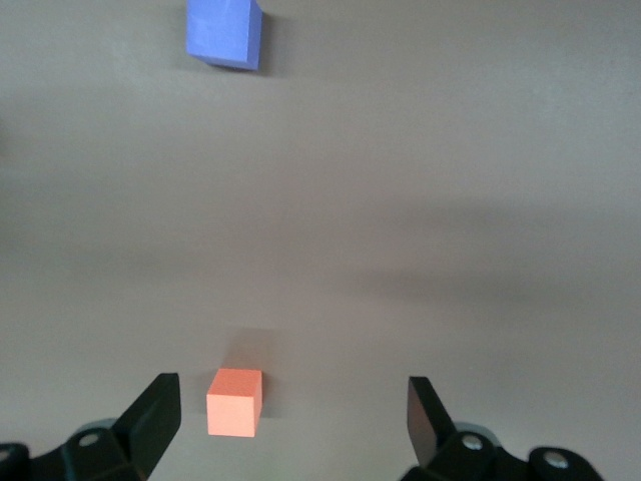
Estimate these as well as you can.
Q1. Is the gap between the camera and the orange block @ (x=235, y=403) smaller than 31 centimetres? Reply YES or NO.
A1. NO.

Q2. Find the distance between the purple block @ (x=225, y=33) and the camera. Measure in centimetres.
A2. 36.8 centimetres.

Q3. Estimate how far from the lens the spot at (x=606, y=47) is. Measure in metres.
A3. 0.420 metres.

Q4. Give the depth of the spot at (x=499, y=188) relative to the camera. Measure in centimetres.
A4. 46.5 centimetres.

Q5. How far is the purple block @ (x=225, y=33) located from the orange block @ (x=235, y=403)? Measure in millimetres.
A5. 424 millimetres.

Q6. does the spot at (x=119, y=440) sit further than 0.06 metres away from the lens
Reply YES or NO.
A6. YES.

